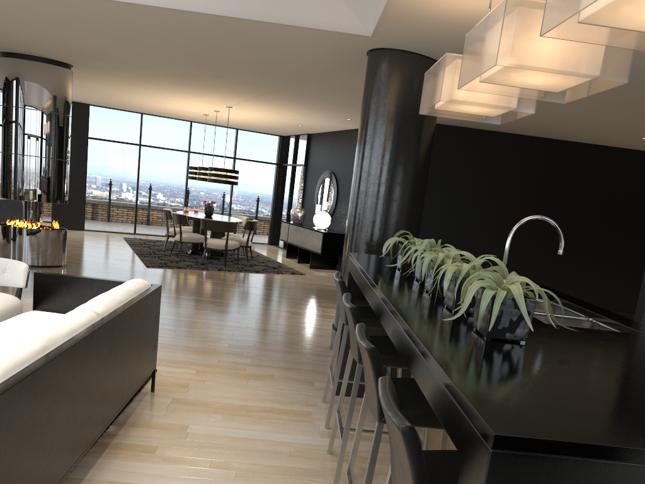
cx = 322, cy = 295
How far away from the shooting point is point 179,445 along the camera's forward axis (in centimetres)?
310

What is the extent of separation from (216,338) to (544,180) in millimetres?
6186

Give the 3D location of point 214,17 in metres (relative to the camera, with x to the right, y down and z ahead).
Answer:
(-0.87, -2.22, 4.46)

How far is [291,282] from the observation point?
895 cm

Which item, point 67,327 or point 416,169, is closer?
point 67,327

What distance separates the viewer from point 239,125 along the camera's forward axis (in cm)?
1251

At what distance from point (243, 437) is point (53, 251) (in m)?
5.66

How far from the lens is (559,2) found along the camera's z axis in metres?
1.67

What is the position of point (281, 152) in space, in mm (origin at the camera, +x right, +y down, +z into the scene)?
(-1027, -3561, 13841)

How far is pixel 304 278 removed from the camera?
31.2 ft

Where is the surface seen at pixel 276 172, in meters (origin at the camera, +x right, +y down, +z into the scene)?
(-1.15, -3.07, 13.97)

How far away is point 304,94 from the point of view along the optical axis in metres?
7.53

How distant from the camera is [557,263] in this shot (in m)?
9.09

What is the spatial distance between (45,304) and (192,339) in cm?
168

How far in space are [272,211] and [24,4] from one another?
9.49 meters

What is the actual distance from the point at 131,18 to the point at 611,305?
8.26m

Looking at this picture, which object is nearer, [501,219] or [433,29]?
[433,29]

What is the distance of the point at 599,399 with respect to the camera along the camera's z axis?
1.32 m

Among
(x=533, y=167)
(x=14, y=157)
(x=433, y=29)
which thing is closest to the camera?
(x=433, y=29)

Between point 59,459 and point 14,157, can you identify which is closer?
point 59,459

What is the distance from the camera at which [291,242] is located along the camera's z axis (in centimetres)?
1169

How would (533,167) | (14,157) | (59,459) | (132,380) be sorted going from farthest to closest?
(533,167) → (14,157) → (132,380) → (59,459)

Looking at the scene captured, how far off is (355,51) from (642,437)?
180 inches
